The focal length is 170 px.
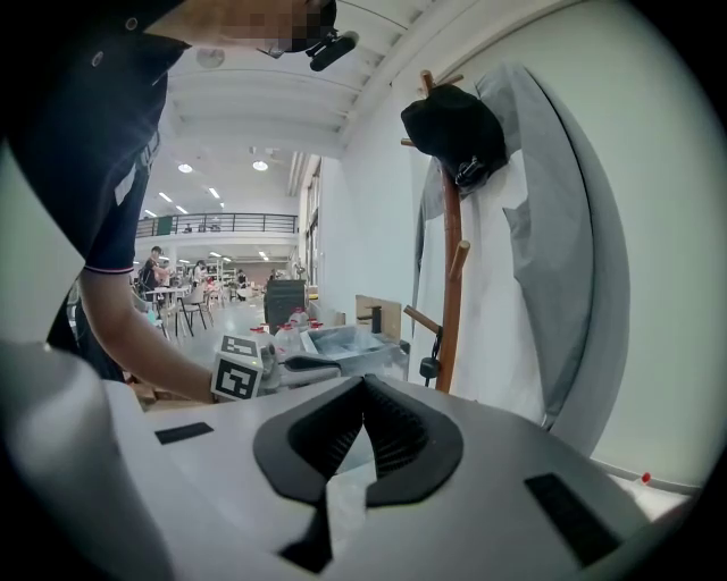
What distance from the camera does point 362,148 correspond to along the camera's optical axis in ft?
4.253

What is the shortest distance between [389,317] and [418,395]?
3.074 feet

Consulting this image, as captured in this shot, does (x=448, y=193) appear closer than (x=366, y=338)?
Yes

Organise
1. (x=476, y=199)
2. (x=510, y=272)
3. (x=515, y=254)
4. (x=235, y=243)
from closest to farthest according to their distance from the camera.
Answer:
(x=515, y=254), (x=510, y=272), (x=476, y=199), (x=235, y=243)

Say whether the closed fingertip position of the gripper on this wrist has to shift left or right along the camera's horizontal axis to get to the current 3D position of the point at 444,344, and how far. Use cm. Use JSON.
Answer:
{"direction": "right", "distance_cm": 16.0}

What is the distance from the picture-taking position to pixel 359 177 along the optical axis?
1372 millimetres

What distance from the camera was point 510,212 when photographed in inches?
4.72

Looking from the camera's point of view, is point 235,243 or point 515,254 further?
point 235,243

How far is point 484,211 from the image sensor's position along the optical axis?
0.246 m

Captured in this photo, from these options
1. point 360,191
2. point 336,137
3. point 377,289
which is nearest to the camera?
point 377,289

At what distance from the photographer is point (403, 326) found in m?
0.910

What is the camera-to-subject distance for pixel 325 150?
1613 millimetres

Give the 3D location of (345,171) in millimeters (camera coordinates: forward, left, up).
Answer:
(1657, 216, 1299)

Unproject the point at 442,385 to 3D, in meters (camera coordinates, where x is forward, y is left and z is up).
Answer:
(0.311, -0.158, -0.195)

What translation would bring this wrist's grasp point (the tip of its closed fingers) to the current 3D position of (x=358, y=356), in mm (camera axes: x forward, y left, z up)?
(624, 25, -241)

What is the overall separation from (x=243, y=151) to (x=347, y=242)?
4.945 metres

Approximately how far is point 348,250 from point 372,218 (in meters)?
0.506

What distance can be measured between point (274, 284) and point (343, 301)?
34.71 inches

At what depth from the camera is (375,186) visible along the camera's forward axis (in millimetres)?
1144

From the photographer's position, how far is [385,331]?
1.027m

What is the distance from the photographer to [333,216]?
205.8cm

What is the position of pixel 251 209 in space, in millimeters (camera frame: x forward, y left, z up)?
(5017, 3961, 2827)

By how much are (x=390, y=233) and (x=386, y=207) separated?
0.611 ft

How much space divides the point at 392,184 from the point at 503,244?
96.9 cm

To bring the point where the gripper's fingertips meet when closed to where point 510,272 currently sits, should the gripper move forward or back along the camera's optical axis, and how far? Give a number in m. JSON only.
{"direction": "forward", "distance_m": 0.077}

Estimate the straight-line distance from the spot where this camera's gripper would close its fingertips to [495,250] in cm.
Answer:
26.0

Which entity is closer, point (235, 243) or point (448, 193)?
point (448, 193)
